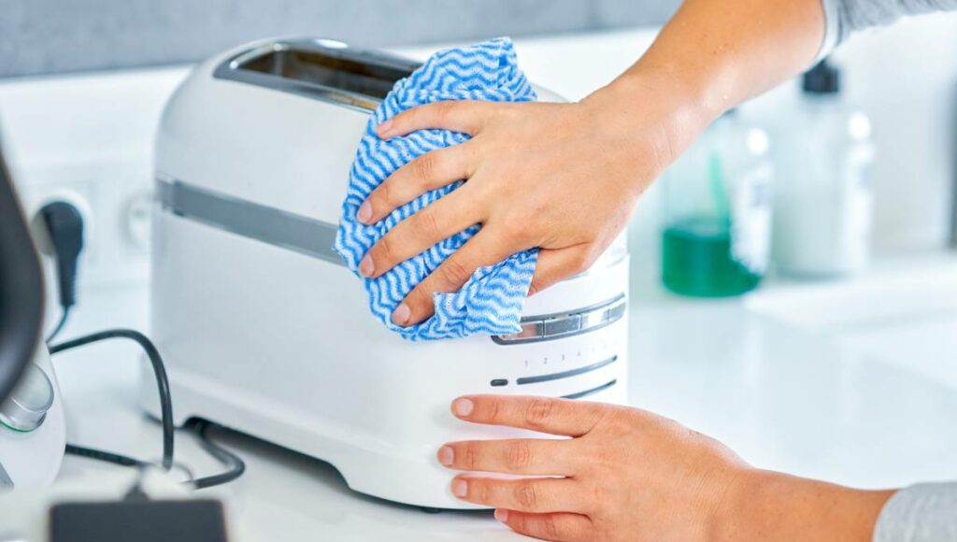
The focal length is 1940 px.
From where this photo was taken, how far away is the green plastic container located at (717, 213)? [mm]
Maybe 1628 mm.
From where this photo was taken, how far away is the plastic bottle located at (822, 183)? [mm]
Maybe 1638 mm.
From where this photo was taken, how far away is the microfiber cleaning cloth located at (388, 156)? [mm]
Maybe 1127 mm.
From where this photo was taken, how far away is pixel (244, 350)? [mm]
Maybe 1244 mm.
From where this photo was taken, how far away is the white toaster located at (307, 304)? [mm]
Maybe 1199 mm.
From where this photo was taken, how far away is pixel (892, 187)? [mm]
Maybe 1792 mm.
